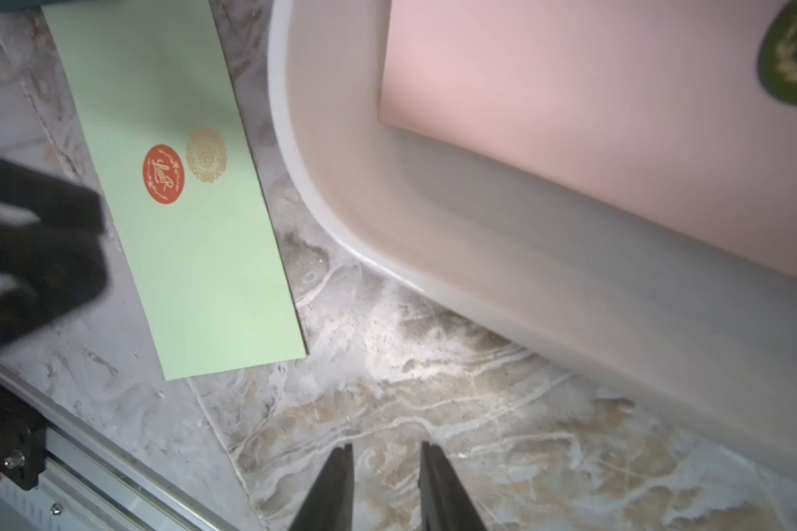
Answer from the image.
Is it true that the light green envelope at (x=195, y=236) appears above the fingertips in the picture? Yes.
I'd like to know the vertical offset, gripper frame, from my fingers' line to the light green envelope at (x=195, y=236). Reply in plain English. Should be 28 mm up.
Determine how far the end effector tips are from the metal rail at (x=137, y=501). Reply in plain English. About 262 mm straight-line.
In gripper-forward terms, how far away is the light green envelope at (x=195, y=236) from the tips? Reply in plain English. It's 110 mm.
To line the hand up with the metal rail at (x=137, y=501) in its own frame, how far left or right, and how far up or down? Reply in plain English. Move 191 mm to the left and 159 mm down.
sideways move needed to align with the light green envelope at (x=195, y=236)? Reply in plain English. 111 mm to the left.
